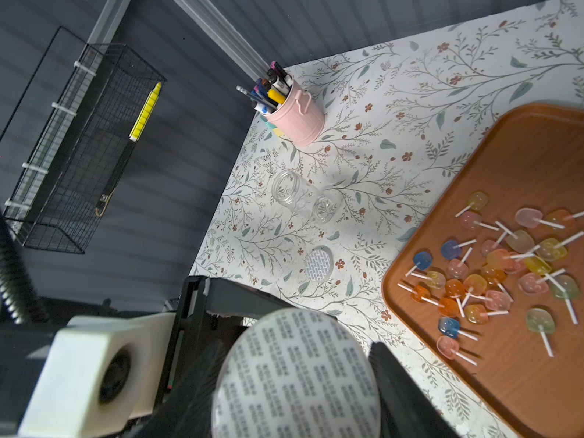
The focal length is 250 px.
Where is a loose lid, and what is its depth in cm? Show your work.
Location: (317, 263)
Opposite edges: (317, 282), (319, 246)
Apparent size = √((319 − 317)² + (282 − 246)²) = 36 px
Actual size ≈ 6.1 cm
Depth = focal length × actual size ÷ apparent size = 250 × 6.1 ÷ 36 = 42.4 cm
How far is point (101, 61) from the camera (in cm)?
52.6
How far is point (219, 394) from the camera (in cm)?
6.8
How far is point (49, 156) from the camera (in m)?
0.502
